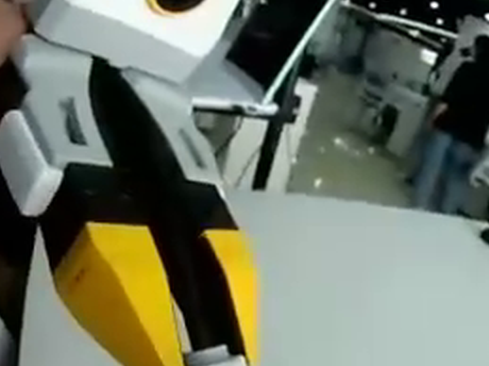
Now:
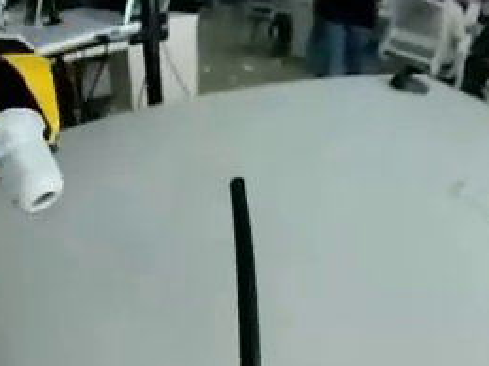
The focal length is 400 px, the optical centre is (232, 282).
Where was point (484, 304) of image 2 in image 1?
out of view
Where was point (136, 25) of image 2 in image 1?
[274, 107]
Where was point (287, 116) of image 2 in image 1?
[384, 248]
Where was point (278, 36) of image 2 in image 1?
[381, 126]
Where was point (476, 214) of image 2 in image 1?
out of view
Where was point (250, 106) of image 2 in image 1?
[352, 225]
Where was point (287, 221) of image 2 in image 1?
out of view
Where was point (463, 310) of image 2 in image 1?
out of view
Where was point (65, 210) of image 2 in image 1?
hidden
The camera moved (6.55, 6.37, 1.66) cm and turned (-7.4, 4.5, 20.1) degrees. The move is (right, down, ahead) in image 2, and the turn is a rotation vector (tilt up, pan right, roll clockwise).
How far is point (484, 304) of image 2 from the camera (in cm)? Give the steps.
In image 1: out of view, so can't triangulate
Depth ≈ 31.8 cm
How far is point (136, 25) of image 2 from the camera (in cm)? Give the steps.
In image 1: (274, 107)
Lens distortion: too large to triangulate
Depth ≈ 53.4 cm
